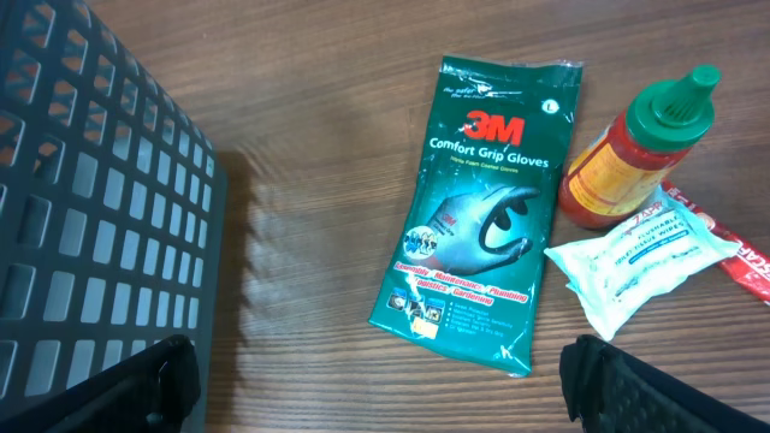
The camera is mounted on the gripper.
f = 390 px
Query: Can you tell me whether the white packet or the bottle is farther from the gripper's fingertips?
Result: white packet
Query: Please determine whether the green ribbed lid is within 14 centimeters of the gripper's fingertips in straight-line distance.
Result: nope
